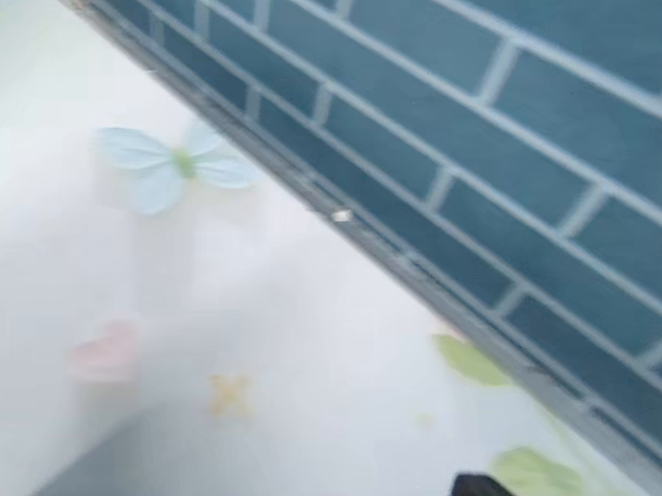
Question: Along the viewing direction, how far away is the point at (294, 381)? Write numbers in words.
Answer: Three hundred one millimetres

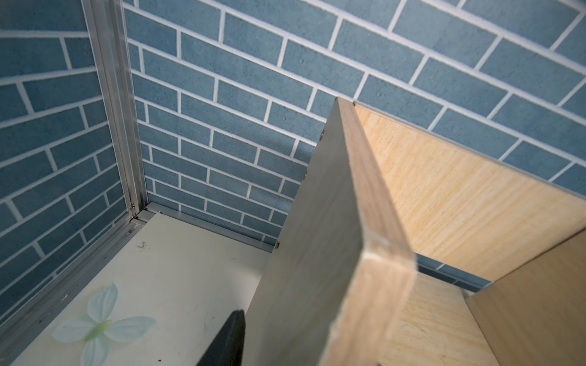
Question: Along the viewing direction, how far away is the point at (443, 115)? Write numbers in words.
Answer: Three hundred eight millimetres

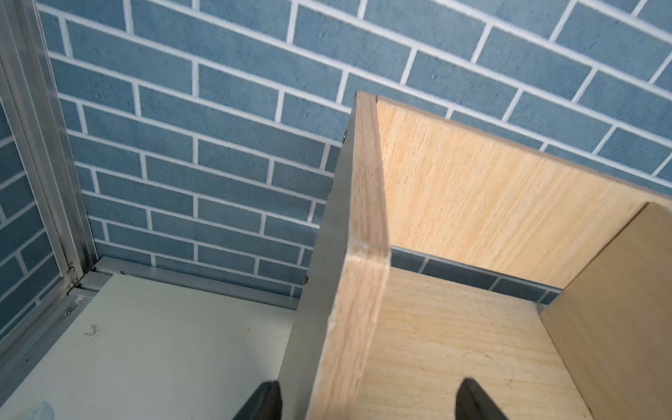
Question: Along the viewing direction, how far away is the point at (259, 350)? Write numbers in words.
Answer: Four hundred forty-four millimetres

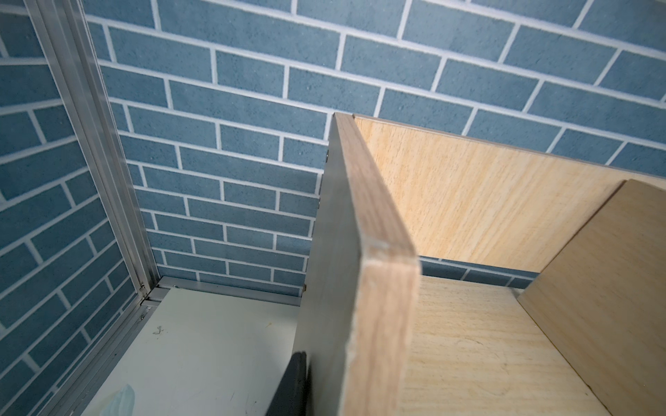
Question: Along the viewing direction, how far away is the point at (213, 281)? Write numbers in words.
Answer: Five hundred four millimetres

